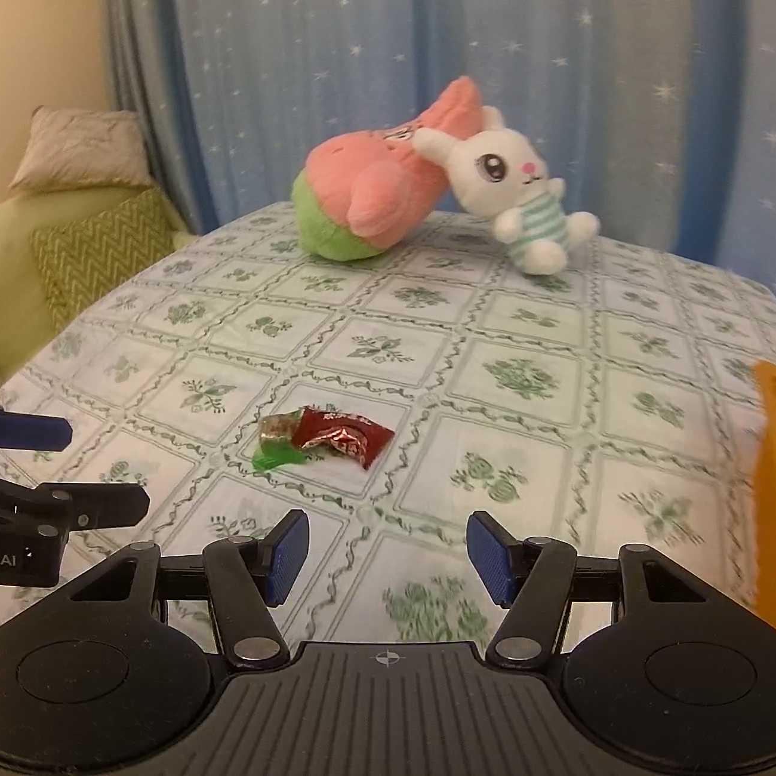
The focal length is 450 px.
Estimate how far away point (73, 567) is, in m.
0.191
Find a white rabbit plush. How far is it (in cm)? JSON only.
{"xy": [495, 171], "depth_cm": 35.5}
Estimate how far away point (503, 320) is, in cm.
34.6
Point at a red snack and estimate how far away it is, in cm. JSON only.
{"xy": [353, 434], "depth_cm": 24.2}
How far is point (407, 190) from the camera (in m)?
0.372
